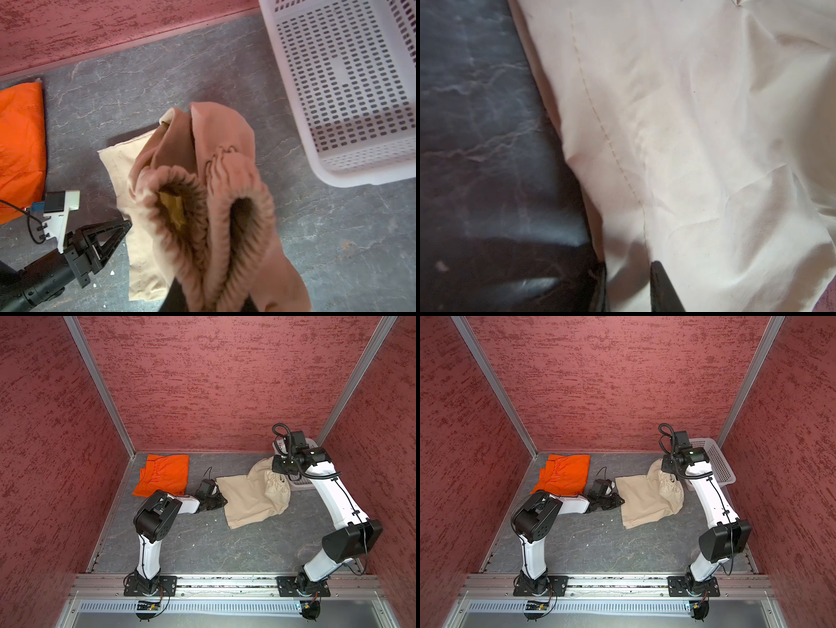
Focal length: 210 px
1. What's the camera depth reading for point 819,48?
Point 819,48 appears at a camera distance of 19.2 centimeters.
2. Measure point 627,213 to the beige shorts at 720,98, straight line.
distance from point 627,213 to the beige shorts at 720,98 is roughly 10.8 centimeters
3. How far apart, point to point, are point 427,280 and point 681,235?
distance from point 427,280 to point 681,235 is roughly 11.2 centimeters
4. Of the beige shorts at 720,98 and point 627,213, which has the smaller depth?
Of the beige shorts at 720,98 and point 627,213, the one in front from the camera's view is point 627,213.
